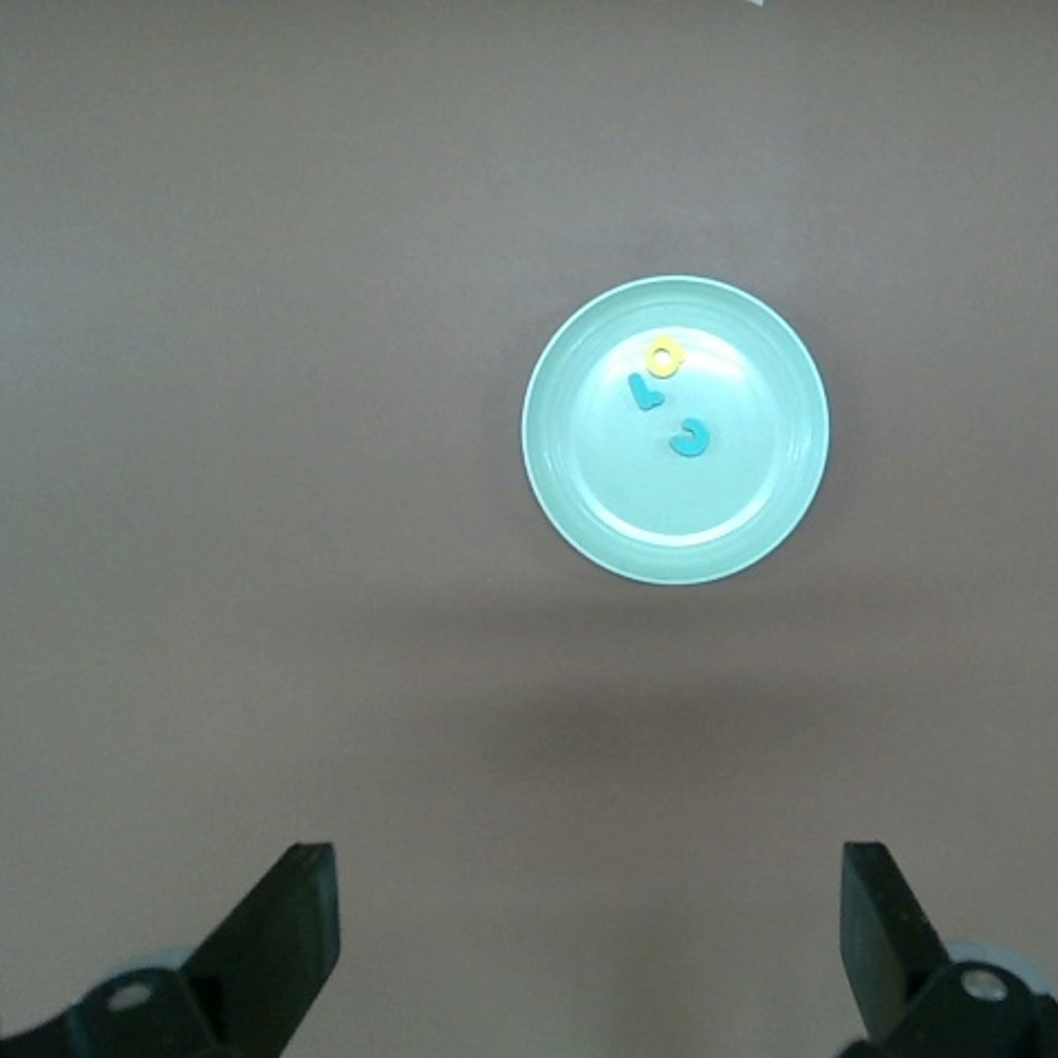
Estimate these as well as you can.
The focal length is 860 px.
Please work out how wide the blue plate at pixel (675, 419) is.
Answer:
19.6cm.
